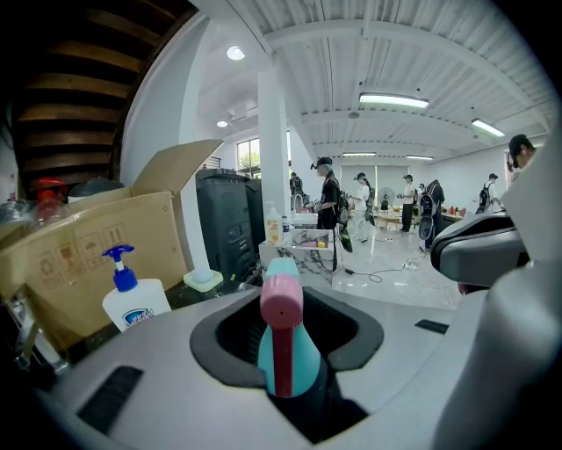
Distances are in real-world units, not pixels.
A straight line from the spot at pixel 399,175 to the spot at pixel 373,126 would be 2.5m long.
A straight line from the spot at pixel 234,274 to the spot at pixel 183,203 would be 0.7m long.
A straight line from the spot at pixel 349,263 to the spot at pixel 347,140 would be 3.6m long.
The estimated depth of the spot at pixel 349,263 from the camera is 2.0m.
Comparing the spot at pixel 347,140 with the spot at pixel 373,126, the object at greater depth is the spot at pixel 347,140.
